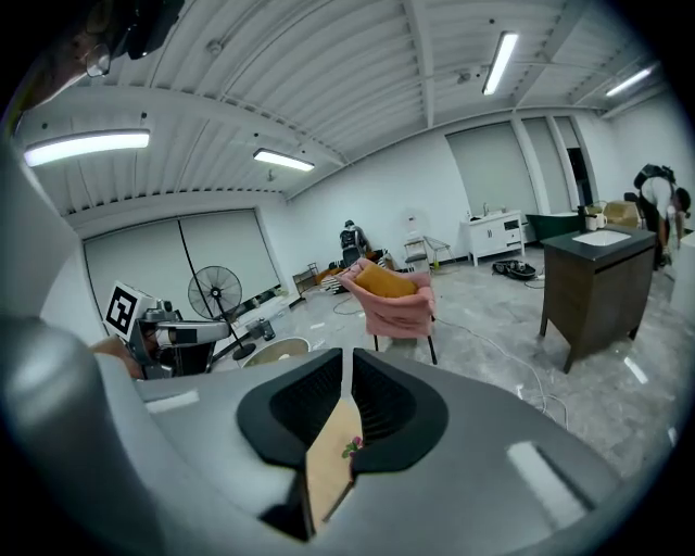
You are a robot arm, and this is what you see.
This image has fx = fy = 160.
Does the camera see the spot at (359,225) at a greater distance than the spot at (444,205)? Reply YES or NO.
YES
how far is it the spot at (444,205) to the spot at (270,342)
Roughly 13.3 feet.
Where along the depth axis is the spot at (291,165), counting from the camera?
Looks like 7.5 feet.
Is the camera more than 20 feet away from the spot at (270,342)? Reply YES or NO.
NO
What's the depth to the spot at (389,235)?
About 11.6 feet from the camera.
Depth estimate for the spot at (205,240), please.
About 8.5 feet.
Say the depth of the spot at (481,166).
The camera is 7.7 feet from the spot at (481,166).
